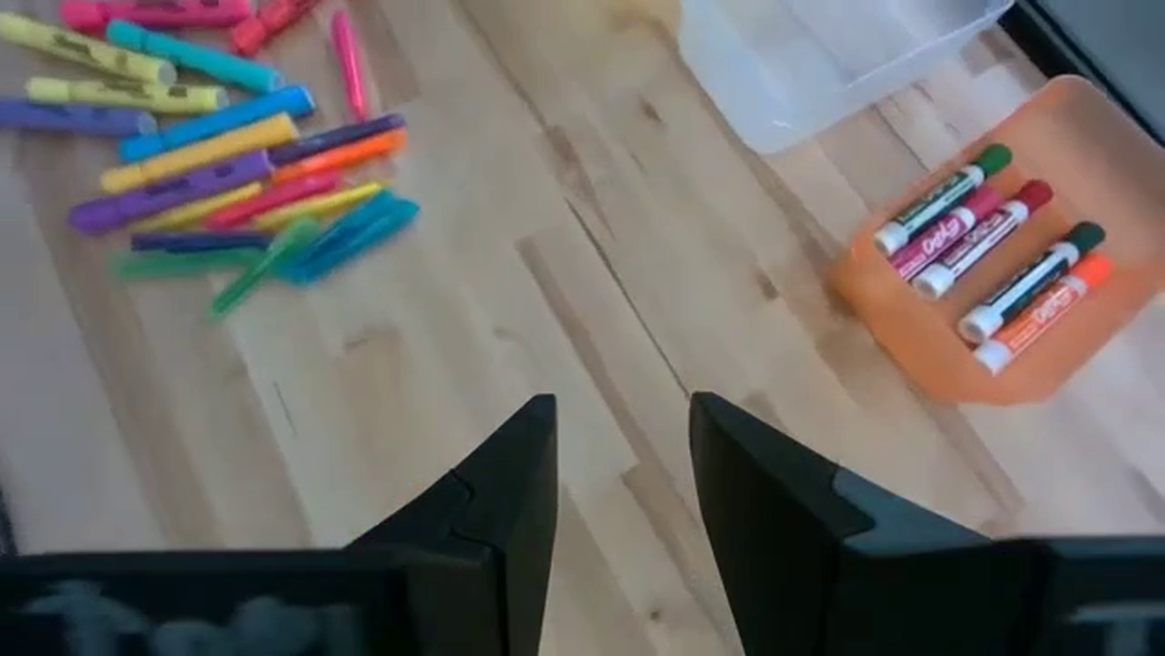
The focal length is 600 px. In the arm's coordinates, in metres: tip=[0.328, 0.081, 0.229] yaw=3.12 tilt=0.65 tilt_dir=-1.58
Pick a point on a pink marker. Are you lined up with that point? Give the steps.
Pink marker: at (337, 35)
Where the gripper would land if lowered vertically: (603, 478)
Offset right in the image: about -0.181 m
Offset up in the image: about 0.295 m
Image right, in the arm's axes = (cos(yaw), sin(yaw)) = (cos(3.12), sin(3.12)) = (-1.000, 0.022)
Image up, in the arm's axes = (-sin(yaw), cos(yaw)) = (-0.022, -1.000)
Move = offset right * image right + offset up * image up = -0.181 * (-1.000, 0.022) + 0.295 * (-0.022, -1.000) = (0.175, -0.299) m
Goal = tip + move = (0.328, 0.081) + (0.175, -0.299) = (0.503, -0.218) m
Distance to move = sqrt(0.175^2 + (-0.299)^2) = 0.346 m
Lined up (within 0.02 m)? 0.346 >= 0.02, so no
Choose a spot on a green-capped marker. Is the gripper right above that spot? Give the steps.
Green-capped marker: at (892, 237)
Where the gripper would land if lowered vertically: (603, 478)
Offset right in the image: about 0.182 m
Offset up in the image: about 0.144 m
Image right, in the arm's axes = (cos(yaw), sin(yaw)) = (cos(3.12), sin(3.12)) = (-1.000, 0.022)
Image up, in the arm's axes = (-sin(yaw), cos(yaw)) = (-0.022, -1.000)
Move = offset right * image right + offset up * image up = 0.182 * (-1.000, 0.022) + 0.144 * (-0.022, -1.000) = (-0.185, -0.140) m
Goal = tip + move = (0.328, 0.081) + (-0.185, -0.140) = (0.143, -0.059) m
Distance to move = sqrt((-0.185)^2 + (-0.140)^2) = 0.232 m
Lined up (within 0.02 m)? 0.232 >= 0.02, so no
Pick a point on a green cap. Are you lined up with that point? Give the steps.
Green cap: at (992, 161)
Where the gripper would land if lowered vertically: (603, 478)
Offset right in the image: about 0.260 m
Offset up in the image: about 0.202 m
Image right, in the arm's axes = (cos(yaw), sin(yaw)) = (cos(3.12), sin(3.12)) = (-1.000, 0.022)
Image up, in the arm's axes = (-sin(yaw), cos(yaw)) = (-0.022, -1.000)
Move = offset right * image right + offset up * image up = 0.260 * (-1.000, 0.022) + 0.202 * (-0.022, -1.000) = (-0.264, -0.196) m
Goal = tip + move = (0.328, 0.081) + (-0.264, -0.196) = (0.064, -0.115) m
Distance to move = sqrt((-0.264)^2 + (-0.196)^2) = 0.329 m
Lined up (within 0.02 m)? 0.329 >= 0.02, so no
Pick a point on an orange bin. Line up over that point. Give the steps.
Orange bin: at (1078, 144)
Where the gripper would land if lowered vertically: (603, 478)
Offset right in the image: about 0.307 m
Offset up in the image: about 0.206 m
Image right, in the arm's axes = (cos(yaw), sin(yaw)) = (cos(3.12), sin(3.12)) = (-1.000, 0.022)
Image up, in the arm's axes = (-sin(yaw), cos(yaw)) = (-0.022, -1.000)
Move = offset right * image right + offset up * image up = 0.307 * (-1.000, 0.022) + 0.206 * (-0.022, -1.000) = (-0.312, -0.199) m
Goal = tip + move = (0.328, 0.081) + (-0.312, -0.199) = (0.016, -0.118) m
Distance to move = sqrt((-0.312)^2 + (-0.199)^2) = 0.370 m
Lined up to begin with (within 0.02 m)? 0.370 >= 0.02, so no
